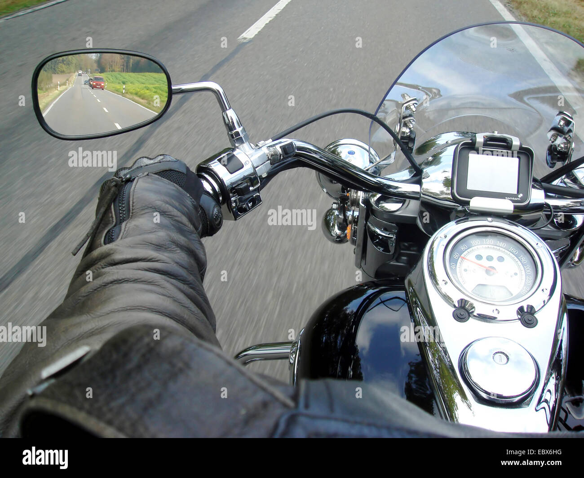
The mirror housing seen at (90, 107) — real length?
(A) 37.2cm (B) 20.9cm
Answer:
(B) 20.9cm
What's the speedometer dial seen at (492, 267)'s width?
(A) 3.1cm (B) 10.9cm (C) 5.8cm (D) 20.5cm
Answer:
(B) 10.9cm
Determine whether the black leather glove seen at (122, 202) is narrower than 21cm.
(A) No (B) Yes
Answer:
(B) Yes
